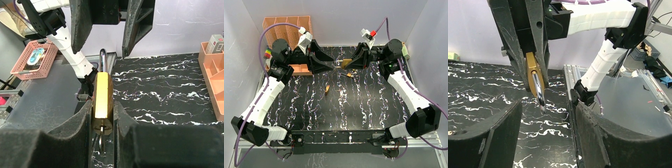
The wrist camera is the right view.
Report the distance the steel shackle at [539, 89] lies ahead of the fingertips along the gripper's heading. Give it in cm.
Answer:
1.9 cm.
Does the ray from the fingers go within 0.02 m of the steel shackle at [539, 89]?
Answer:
Yes.
